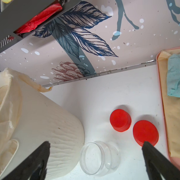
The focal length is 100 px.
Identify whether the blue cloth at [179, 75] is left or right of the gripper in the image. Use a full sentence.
In this image, the blue cloth at [179, 75] sits on the gripper's right.
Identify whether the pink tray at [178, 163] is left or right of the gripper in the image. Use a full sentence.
In this image, the pink tray at [178, 163] sits on the gripper's right.
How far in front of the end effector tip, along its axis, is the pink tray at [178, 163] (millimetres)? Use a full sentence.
The approach depth from the fingertips to the pink tray at [178, 163] is about 86 millimetres.
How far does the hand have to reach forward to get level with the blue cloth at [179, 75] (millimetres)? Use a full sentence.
The blue cloth at [179, 75] lies ahead of the gripper tips, along the gripper axis, by 254 millimetres.
